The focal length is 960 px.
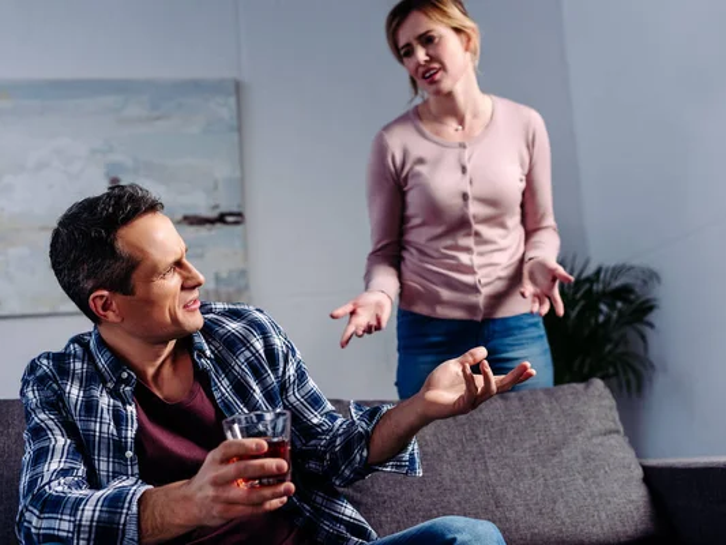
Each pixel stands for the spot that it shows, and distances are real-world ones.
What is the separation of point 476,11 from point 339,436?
10.4 feet

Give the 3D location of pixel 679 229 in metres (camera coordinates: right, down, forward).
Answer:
(1.10, -0.15, 3.32)

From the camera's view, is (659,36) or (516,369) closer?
(516,369)

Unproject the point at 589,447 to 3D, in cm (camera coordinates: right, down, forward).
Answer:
(50, 39, 213)

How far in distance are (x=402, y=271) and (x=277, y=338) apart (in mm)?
742

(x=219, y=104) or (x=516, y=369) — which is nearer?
(x=516, y=369)

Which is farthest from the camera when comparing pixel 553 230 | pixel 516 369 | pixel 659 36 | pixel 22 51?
pixel 22 51

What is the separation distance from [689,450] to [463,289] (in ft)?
5.03

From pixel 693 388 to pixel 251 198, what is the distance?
1964 mm

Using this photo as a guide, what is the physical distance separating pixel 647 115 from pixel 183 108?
6.27ft

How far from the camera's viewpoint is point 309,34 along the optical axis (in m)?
4.28

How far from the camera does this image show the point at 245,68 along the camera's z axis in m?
4.21

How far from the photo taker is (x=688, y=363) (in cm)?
339

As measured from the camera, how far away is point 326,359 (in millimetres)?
4139

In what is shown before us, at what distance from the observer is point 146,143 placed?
4060 millimetres

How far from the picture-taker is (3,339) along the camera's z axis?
3895 millimetres

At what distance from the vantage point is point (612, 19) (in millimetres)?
3805

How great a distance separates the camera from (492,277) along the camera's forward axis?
7.72 feet

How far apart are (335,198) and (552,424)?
225 centimetres

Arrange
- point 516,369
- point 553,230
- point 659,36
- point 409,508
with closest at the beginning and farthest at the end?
point 516,369 < point 409,508 < point 553,230 < point 659,36

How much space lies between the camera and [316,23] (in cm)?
430

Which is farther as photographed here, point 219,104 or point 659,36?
point 219,104

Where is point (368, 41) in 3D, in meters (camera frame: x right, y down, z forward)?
(0.02, -1.04, 4.33)
